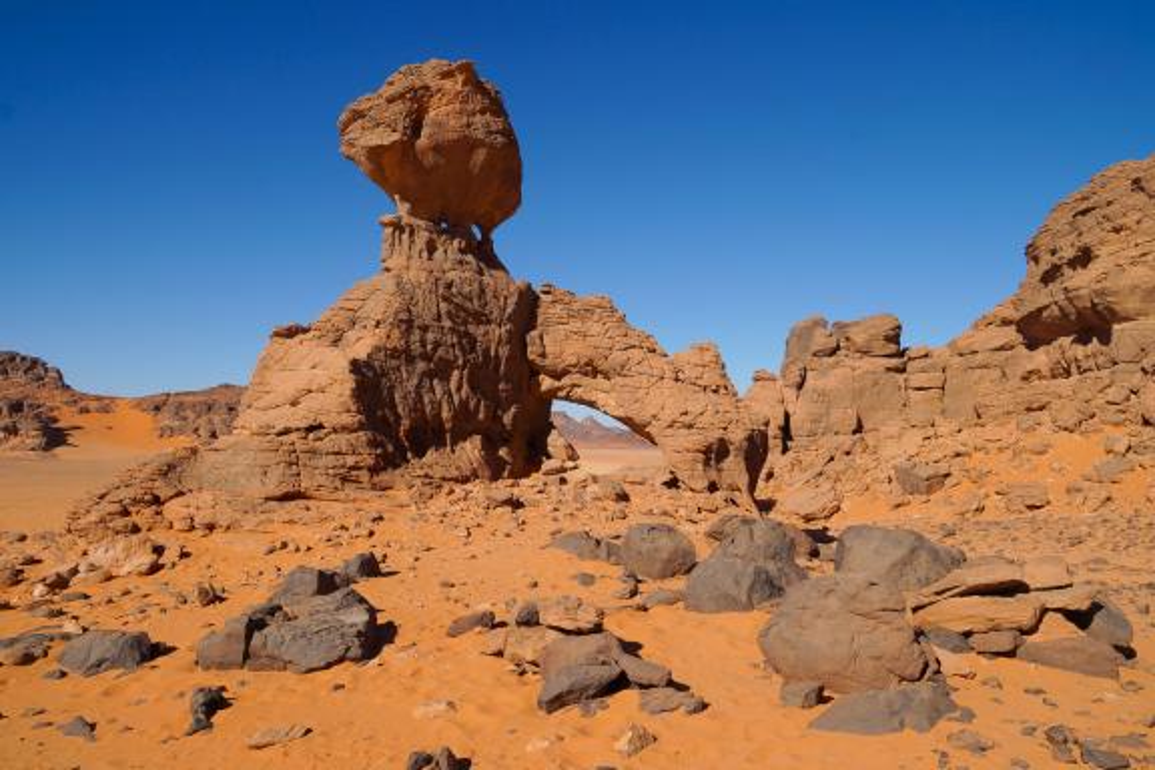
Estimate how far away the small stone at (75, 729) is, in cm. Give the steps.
Edges: (59, 727), (96, 733)
True size ≈ 29.2 cm
Size in pixels = sqrt((96 - 59)^2 + (733 - 727)^2) = 37 px
Focal length ≈ 730 px
Depth = focal length * true size / size in pixels = 730 * 29.2 / 37 = 576.1 cm
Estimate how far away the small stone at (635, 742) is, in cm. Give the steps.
Edges: (621, 754), (648, 728)
True size ≈ 27.7 cm
Size in pixels = sqrt((648 - 621)^2 + (754 - 728)^2) = 37 px
Depth = focal length * true size / size in pixels = 730 * 27.7 / 37 = 546.5 cm
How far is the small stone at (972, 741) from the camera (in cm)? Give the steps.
Edges: (948, 735), (992, 748)
True size ≈ 33.0 cm
Size in pixels = sqrt((992 - 948)^2 + (748 - 735)^2) = 46 px
Depth = focal length * true size / size in pixels = 730 * 33.0 / 46 = 523.7 cm
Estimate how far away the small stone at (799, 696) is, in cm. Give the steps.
Edges: (779, 693), (823, 696)
True size ≈ 36.7 cm
Size in pixels = sqrt((823 - 779)^2 + (696 - 693)^2) = 44 px
Depth = focal length * true size / size in pixels = 730 * 36.7 / 44 = 608.9 cm
